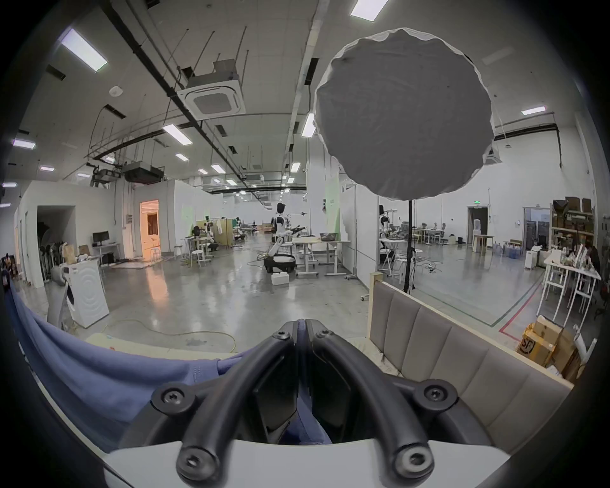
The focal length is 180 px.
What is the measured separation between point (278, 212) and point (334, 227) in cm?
129.2

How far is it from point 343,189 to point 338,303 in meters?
2.765

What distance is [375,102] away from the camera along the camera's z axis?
545 mm

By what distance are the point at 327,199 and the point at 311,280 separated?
80.68 inches

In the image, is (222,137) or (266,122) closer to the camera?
(266,122)

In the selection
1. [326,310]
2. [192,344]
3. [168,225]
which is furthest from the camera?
[168,225]

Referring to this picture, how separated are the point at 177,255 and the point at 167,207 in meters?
1.870

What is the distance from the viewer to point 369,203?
2.584 metres

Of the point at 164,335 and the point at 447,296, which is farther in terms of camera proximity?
the point at 447,296

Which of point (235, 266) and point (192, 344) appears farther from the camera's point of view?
point (235, 266)

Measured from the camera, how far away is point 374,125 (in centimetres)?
62.4

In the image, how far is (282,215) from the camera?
4.003 m

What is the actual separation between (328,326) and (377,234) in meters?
1.378

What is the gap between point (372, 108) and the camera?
1.869ft

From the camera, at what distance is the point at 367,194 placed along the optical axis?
8.641 feet

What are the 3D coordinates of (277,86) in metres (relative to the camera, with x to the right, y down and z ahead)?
(-0.817, -4.630, 3.943)

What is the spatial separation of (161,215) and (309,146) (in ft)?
20.094

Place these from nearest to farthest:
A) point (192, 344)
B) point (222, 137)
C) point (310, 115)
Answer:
point (192, 344)
point (310, 115)
point (222, 137)

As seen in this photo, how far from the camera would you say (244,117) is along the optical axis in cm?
531.3

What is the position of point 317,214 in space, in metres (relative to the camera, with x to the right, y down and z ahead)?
(0.390, -0.976, 5.854)

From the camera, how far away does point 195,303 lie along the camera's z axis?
2.394 meters

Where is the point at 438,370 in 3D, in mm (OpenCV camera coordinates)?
(449, 425, 395)

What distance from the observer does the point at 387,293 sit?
0.763 meters
